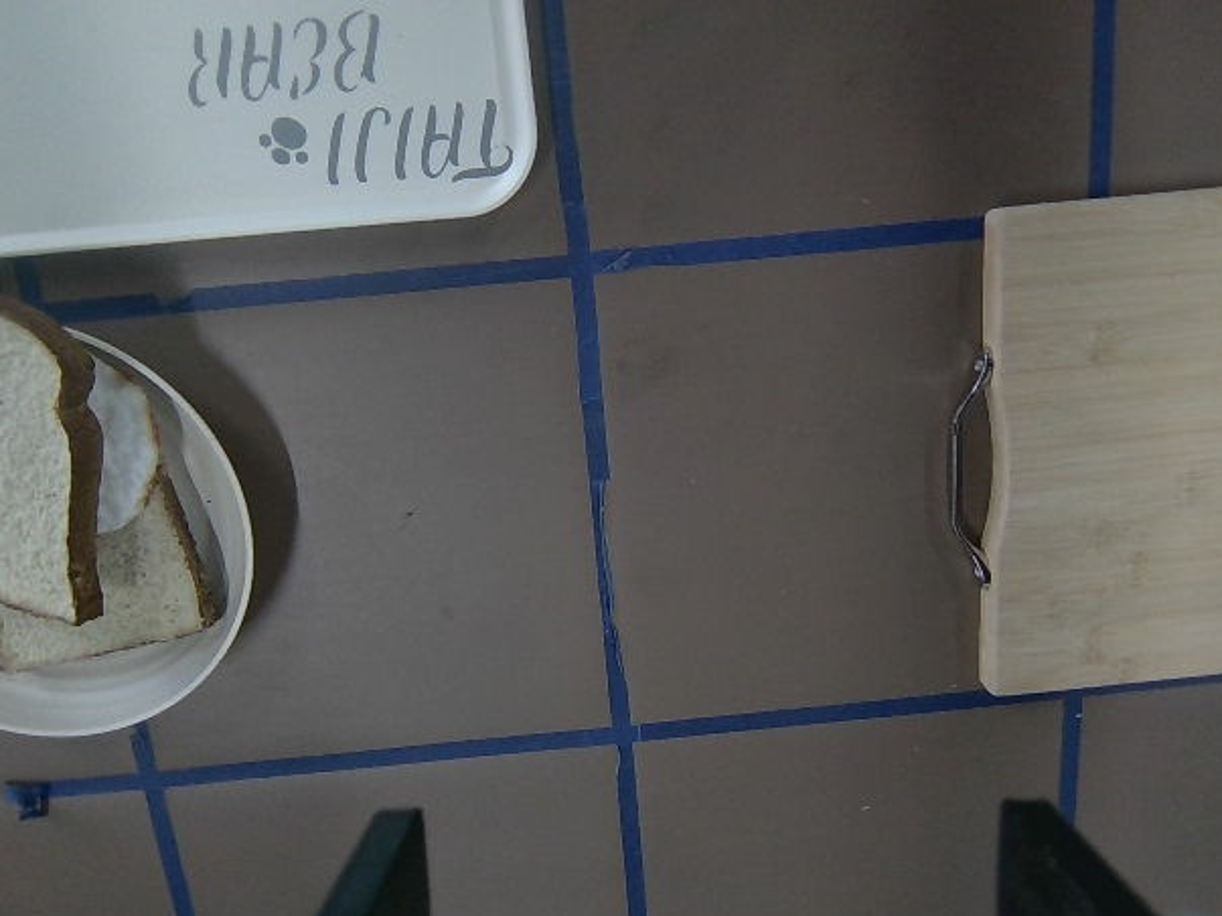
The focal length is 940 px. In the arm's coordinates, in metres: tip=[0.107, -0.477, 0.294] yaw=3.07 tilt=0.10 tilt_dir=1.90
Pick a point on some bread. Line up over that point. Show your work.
Bread: at (39, 424)
Where the gripper would land: (636, 479)
Offset right in the image ≈ -0.243 m
Offset up in the image ≈ 0.041 m
Image right, in the arm's axes = (cos(yaw), sin(yaw)) = (cos(3.07), sin(3.07)) = (-0.997, 0.072)
Image up, in the arm's axes = (-sin(yaw), cos(yaw)) = (-0.072, -0.997)
Move = offset right × image right + offset up × image up = -0.243 × (-0.997, 0.072) + 0.041 × (-0.072, -0.997) = (0.239, -0.058) m
Goal = tip + move = (0.107, -0.477) + (0.239, -0.058) = (0.346, -0.535) m
Length of the move = √(0.239² + (-0.058)²) = 0.246 m
Lined up already (within 0.02 m)? 0.246 ≥ 0.02, so no
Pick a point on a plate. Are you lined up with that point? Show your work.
Plate: at (116, 690)
Where the gripper would land: (636, 479)
Offset right in the image ≈ -0.254 m
Offset up in the image ≈ -0.094 m
Image right, in the arm's axes = (cos(yaw), sin(yaw)) = (cos(3.07), sin(3.07)) = (-0.997, 0.072)
Image up, in the arm's axes = (-sin(yaw), cos(yaw)) = (-0.072, -0.997)
Move = offset right × image right + offset up × image up = -0.254 × (-0.997, 0.072) + (-0.094) × (-0.072, -0.997) = (0.260, 0.075) m
Goal = tip + move = (0.107, -0.477) + (0.260, 0.075) = (0.367, -0.402) m
Length of the move = √(0.260² + 0.075²) = 0.271 m
Lined up (within 0.02 m)? 0.271 ≥ 0.02, so no
